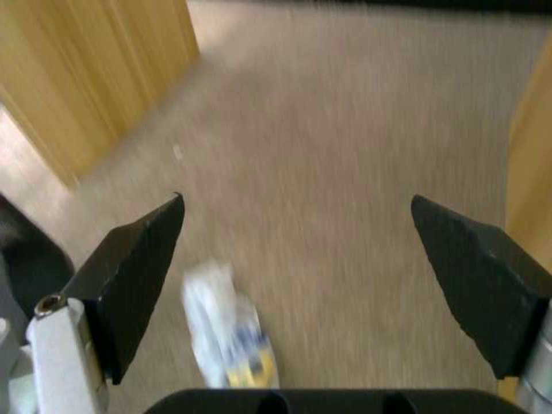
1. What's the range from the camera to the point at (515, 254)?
3.3 in
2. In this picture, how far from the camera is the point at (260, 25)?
31.4 in
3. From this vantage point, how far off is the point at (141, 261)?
3.5 in
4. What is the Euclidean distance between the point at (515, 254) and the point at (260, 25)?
32.6 in
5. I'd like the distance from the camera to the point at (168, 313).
15.9 in
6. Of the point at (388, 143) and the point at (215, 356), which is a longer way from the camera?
the point at (388, 143)
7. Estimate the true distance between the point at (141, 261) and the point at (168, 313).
13.8 in
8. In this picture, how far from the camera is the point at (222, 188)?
20.1 in
